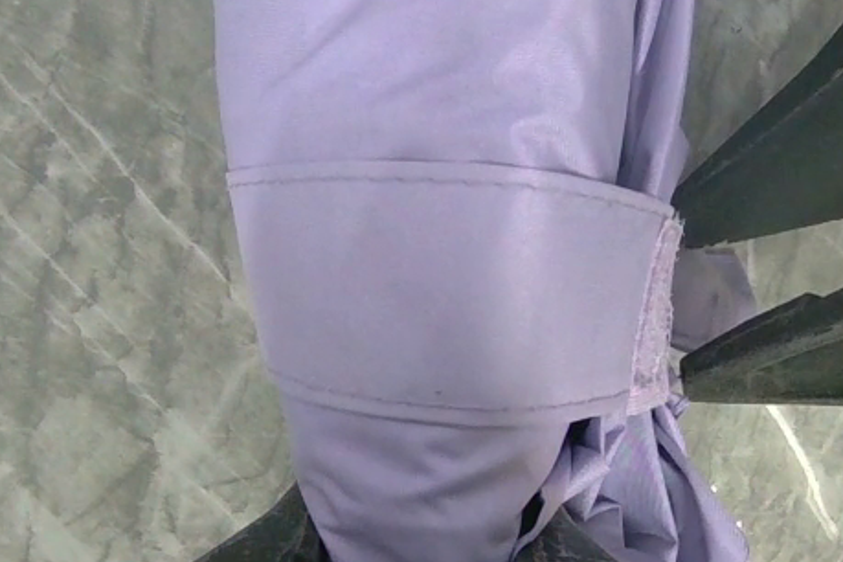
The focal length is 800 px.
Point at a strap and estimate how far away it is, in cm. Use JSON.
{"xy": [445, 289], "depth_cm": 9.1}
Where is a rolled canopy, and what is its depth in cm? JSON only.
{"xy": [428, 94], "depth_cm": 8.9}
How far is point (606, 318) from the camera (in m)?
0.102
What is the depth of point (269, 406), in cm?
15.0
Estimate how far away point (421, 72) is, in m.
0.089
